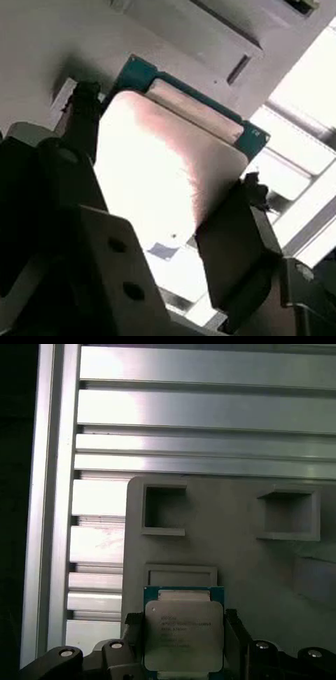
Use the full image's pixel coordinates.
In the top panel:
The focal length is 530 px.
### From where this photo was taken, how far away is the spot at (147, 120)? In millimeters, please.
It's roughly 136mm from the lens.

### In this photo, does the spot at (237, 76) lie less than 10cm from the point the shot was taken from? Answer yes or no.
no

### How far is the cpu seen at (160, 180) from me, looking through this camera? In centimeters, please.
It's roughly 14.5cm from the lens.

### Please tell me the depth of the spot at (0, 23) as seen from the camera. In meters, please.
0.201m or so.

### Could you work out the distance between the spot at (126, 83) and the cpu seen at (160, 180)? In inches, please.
Close to 1.1in.

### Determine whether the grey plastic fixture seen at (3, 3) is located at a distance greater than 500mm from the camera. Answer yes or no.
no

